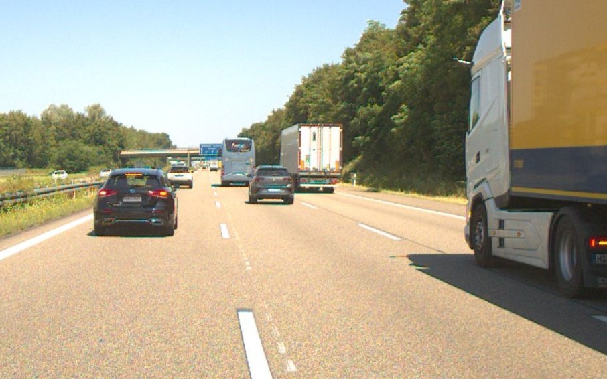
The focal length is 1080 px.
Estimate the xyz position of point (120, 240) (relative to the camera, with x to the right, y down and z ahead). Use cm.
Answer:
(-373, 100, 2191)

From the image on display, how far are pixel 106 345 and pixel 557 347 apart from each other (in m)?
3.84

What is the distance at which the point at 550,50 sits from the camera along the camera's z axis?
13998 mm

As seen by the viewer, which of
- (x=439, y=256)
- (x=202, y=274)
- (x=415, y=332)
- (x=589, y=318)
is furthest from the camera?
(x=439, y=256)

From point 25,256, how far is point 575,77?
9.45 meters

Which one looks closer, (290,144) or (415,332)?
(415,332)

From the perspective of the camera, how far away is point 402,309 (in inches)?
463

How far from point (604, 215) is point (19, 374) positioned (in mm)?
7144

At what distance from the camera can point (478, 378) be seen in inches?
318

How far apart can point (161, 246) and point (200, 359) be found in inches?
462

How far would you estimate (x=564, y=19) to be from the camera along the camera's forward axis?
1347 cm

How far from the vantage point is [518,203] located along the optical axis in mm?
15539

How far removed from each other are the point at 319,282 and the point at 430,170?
60194mm

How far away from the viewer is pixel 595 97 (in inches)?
490

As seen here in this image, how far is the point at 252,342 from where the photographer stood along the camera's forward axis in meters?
9.39

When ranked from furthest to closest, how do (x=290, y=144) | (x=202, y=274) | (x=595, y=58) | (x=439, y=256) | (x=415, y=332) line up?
1. (x=290, y=144)
2. (x=439, y=256)
3. (x=202, y=274)
4. (x=595, y=58)
5. (x=415, y=332)

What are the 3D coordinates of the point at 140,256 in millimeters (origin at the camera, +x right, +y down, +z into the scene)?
(-2798, 1102, 18450)

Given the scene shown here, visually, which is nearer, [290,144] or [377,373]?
[377,373]

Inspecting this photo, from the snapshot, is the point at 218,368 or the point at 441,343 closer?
the point at 218,368

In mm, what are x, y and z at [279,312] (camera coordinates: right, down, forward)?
(-263, 1239, 11508)

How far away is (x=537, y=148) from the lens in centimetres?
1464

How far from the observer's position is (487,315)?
11.4 m

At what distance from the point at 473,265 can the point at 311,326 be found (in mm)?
7340
